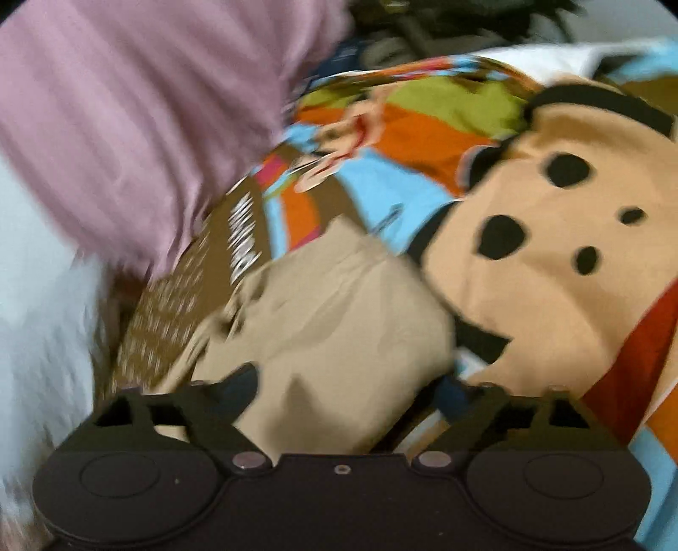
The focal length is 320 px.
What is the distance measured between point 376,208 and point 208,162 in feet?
3.34

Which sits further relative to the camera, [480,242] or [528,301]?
[480,242]

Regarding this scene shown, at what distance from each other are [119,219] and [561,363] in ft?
4.71

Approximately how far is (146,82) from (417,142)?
114.6 cm

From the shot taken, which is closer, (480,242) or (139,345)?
(480,242)

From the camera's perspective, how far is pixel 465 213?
23.5 centimetres

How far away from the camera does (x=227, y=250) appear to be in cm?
67.5

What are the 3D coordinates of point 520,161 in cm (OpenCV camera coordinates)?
(14.5, -10.8, 21.4)

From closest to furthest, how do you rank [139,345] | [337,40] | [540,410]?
1. [540,410]
2. [139,345]
3. [337,40]

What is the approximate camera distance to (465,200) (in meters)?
0.24

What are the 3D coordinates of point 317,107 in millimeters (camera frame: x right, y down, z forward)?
(-80, -576, 860)

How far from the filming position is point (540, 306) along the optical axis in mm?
140

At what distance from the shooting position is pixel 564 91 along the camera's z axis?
0.16 meters

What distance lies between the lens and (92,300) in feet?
2.72

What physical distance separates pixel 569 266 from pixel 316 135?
2.403 ft

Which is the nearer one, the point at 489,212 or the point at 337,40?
the point at 489,212

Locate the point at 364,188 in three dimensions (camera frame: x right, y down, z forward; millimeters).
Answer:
(30, -148, 430)

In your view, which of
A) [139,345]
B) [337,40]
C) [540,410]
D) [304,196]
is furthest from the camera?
[337,40]

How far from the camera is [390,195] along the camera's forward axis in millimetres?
371

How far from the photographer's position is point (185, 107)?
0.98m

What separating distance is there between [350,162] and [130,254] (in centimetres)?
120.5

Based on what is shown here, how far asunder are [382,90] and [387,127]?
0.13m

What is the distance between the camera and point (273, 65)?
104.4cm
